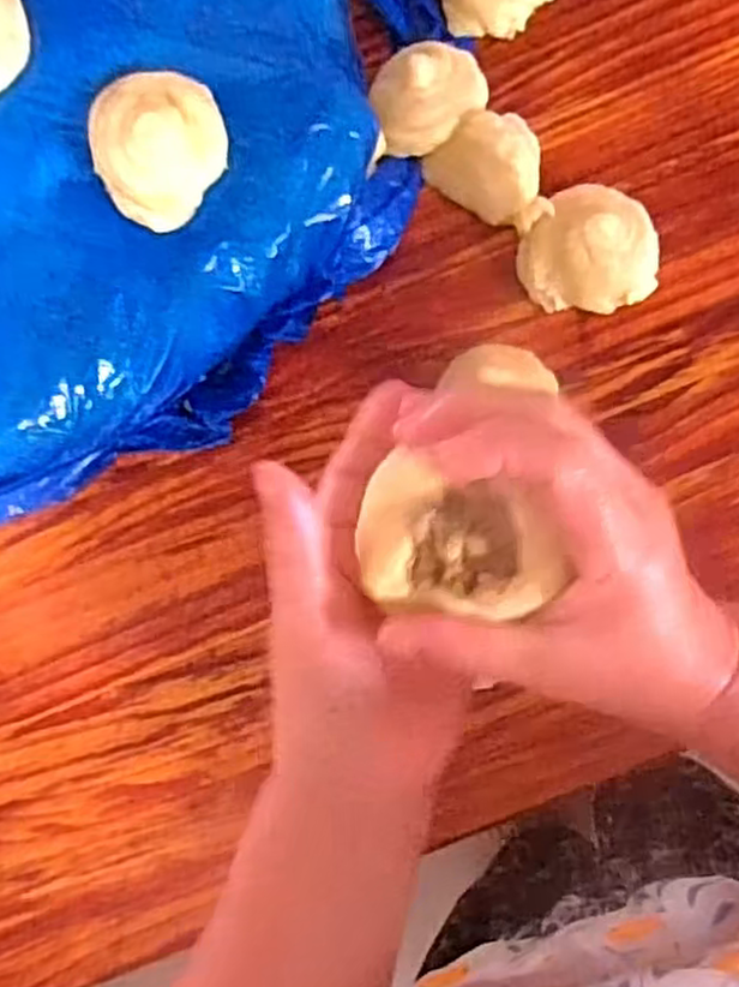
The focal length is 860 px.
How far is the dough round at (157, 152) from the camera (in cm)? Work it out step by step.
Edges: (157, 70), (157, 234)
Actual size ≈ 9.4 cm
Size in pixels = 234 - 70 = 164 px
Distance from the camera = focal length × actual size / size in pixels = 860 × 9.4 / 164 = 49.3 cm
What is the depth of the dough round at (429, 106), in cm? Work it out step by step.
Edges: (369, 99), (488, 99)
Actual size ≈ 7.9 cm
Size in pixels = 488 - 369 = 119 px
Distance from the camera = focal length × actual size / size in pixels = 860 × 7.9 / 119 = 57.1 cm
